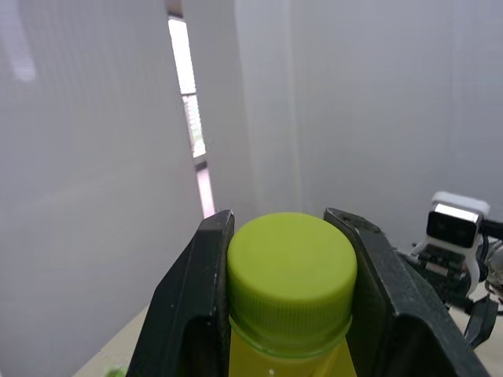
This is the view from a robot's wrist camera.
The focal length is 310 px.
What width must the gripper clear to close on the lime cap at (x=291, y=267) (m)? Roughly 0.028m.
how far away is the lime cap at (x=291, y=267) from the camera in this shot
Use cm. Roughly 7.0cm.
